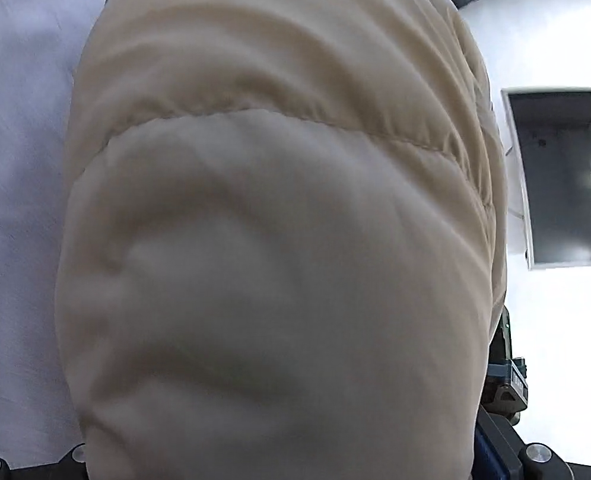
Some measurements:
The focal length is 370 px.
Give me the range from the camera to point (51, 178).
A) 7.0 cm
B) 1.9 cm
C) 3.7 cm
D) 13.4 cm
D
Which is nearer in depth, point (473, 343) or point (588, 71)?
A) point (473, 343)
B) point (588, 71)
A
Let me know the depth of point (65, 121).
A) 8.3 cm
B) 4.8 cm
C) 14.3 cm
C
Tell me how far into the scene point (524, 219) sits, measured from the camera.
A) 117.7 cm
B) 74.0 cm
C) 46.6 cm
A
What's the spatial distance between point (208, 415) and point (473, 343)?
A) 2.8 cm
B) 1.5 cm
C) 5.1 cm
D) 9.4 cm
C
